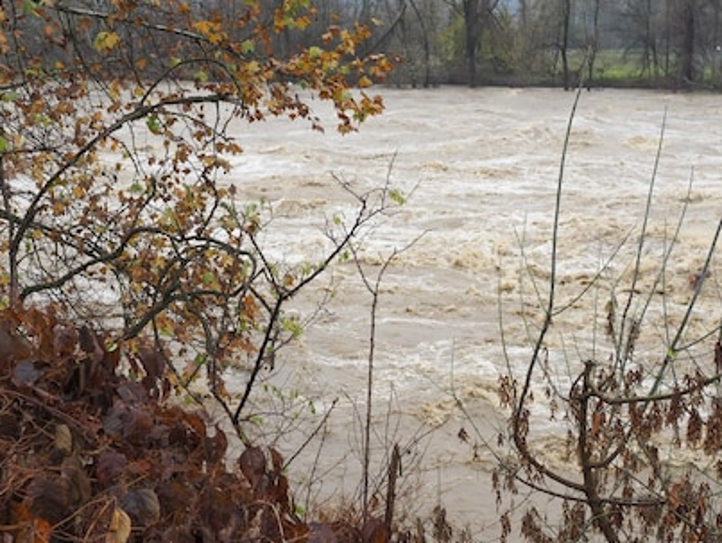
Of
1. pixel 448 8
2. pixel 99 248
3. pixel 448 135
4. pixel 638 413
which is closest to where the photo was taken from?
pixel 638 413

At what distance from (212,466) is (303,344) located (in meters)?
9.58

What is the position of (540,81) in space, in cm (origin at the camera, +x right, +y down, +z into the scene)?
(710, -754, 4678)

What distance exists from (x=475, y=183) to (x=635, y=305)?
8786 millimetres

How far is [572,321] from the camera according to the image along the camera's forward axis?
13.0 meters

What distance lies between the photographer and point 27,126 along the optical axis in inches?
237

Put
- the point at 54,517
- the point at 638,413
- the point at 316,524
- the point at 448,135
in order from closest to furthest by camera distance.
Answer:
the point at 54,517 → the point at 316,524 → the point at 638,413 → the point at 448,135

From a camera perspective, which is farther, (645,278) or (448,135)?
(448,135)

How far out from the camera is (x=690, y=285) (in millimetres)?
13867

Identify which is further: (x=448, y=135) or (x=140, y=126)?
(x=448, y=135)

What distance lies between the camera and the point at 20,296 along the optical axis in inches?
140

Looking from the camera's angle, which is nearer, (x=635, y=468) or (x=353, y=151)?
(x=635, y=468)

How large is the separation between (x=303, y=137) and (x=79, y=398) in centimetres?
2459

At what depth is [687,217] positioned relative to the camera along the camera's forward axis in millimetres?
17860

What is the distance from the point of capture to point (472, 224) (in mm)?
17850

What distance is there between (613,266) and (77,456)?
1329 cm

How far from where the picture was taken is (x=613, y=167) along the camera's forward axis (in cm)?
2332

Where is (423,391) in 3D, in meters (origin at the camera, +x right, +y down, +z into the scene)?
(0.58, 1.10, 10.75)

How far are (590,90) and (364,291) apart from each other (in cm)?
3101

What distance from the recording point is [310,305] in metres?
13.3

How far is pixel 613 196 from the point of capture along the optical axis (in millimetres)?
20048

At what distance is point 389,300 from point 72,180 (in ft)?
27.7

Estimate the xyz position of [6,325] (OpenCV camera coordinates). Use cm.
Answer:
(-69, 10, 226)
